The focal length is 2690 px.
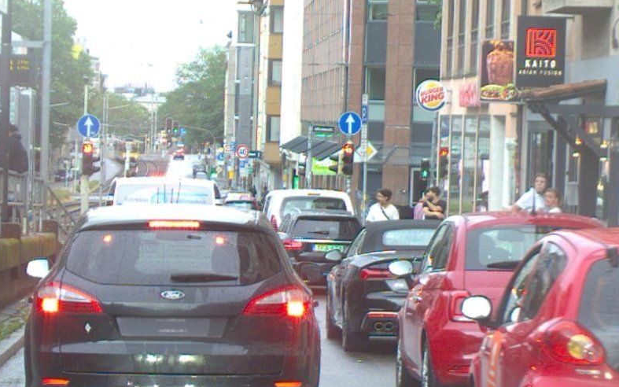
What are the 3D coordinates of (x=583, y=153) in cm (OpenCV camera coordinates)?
(395, -57, 3909)

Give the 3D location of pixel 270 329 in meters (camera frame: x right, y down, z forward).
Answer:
(-0.22, 0.77, 15.39)

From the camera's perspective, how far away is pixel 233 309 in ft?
50.3

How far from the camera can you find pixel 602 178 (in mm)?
37116

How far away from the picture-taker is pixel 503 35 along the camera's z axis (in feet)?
164

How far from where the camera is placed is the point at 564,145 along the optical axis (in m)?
41.3

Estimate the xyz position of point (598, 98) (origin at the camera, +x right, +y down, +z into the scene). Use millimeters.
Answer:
(3728, -1216, 34907)

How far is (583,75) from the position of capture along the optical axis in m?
37.9

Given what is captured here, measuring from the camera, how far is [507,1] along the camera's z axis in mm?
50057

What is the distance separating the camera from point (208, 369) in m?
15.3

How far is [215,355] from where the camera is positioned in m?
15.3

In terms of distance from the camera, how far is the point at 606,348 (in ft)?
42.3
